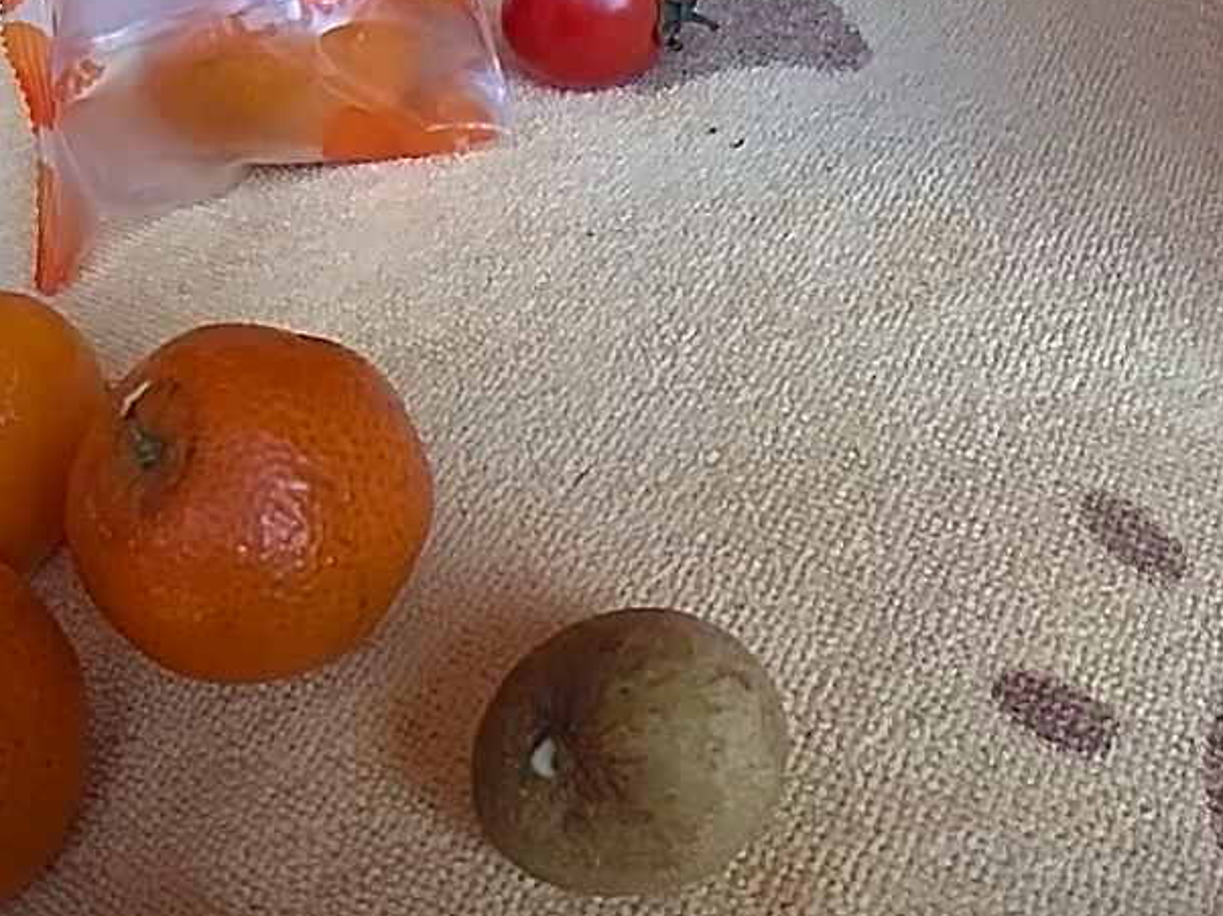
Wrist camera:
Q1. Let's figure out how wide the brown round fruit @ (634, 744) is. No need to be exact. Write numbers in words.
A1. Three centimetres

